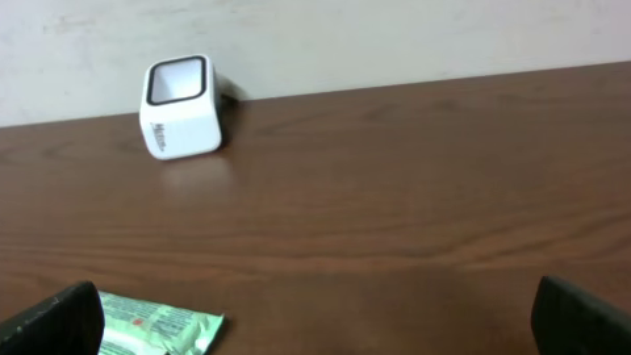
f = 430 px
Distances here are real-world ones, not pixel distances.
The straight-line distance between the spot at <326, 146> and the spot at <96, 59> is 0.376 meters.
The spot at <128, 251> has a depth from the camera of 0.376 meters.
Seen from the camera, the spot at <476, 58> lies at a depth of 0.558 meters.
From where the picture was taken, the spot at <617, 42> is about 0.535 meters away.
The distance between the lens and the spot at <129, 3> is 0.555 meters.
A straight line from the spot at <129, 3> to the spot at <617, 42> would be 0.634 meters long.
